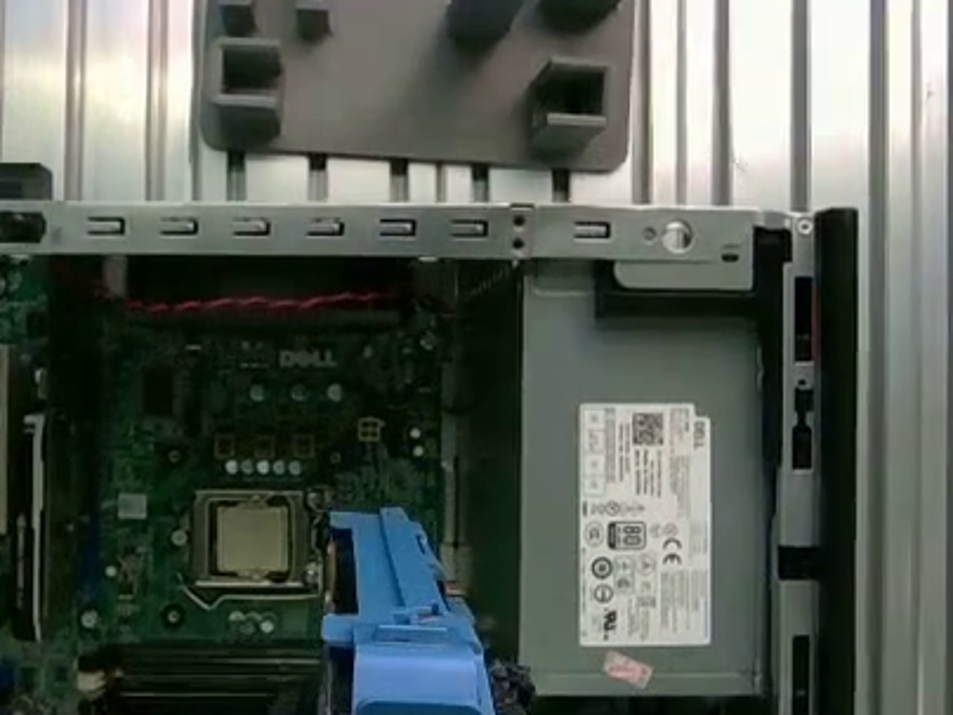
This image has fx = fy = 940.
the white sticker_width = 1.7 inches
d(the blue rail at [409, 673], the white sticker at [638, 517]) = 7.3 inches
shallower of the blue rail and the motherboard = the blue rail
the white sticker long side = 3.1 inches
